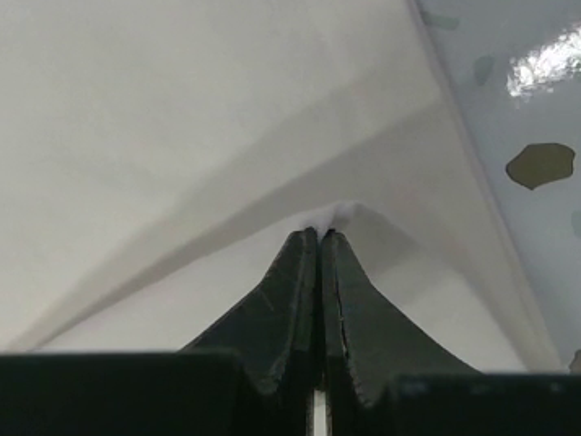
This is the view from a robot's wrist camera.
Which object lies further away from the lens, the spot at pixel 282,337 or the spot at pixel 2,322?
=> The spot at pixel 2,322.
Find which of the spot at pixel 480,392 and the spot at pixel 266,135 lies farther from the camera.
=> The spot at pixel 266,135.
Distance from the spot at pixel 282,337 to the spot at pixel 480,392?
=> 5.5 centimeters.
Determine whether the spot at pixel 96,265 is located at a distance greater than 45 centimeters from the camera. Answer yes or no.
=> No.
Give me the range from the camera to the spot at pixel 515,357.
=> 21.4 centimeters.
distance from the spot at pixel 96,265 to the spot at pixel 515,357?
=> 14.9 centimeters.
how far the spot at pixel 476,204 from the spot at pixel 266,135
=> 6.6 centimeters.
